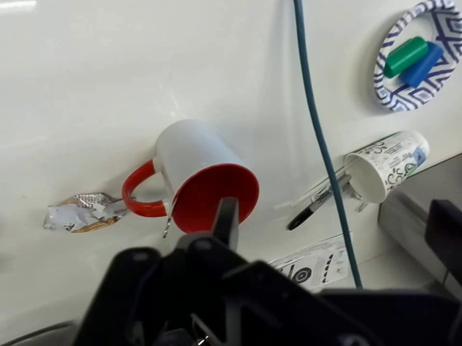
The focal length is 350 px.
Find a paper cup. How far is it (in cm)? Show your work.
Location: (385, 162)
Edge pixels: (351, 184), (429, 149)
Size in pixels = √((429 − 351)² + (184 − 149)²) = 85 px
True size ≈ 13.2 cm
Distance from the camera = focal length × true size / size in pixels = 350 × 13.2 / 85 = 54.4 cm
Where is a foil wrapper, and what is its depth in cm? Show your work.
Location: (87, 212)
Edge pixels: (84, 193), (86, 232)
Size in pixels = √((86 − 84)² + (232 − 193)²) = 39 px
True size ≈ 4.3 cm
Distance from the camera = focal length × true size / size in pixels = 350 × 4.3 / 39 = 38.6 cm
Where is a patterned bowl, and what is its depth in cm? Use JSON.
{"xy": [402, 97], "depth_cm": 51.1}
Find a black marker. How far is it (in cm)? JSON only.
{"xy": [303, 215], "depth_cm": 58.6}
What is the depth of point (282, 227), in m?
0.59
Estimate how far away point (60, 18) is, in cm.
30.1
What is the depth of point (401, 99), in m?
0.51
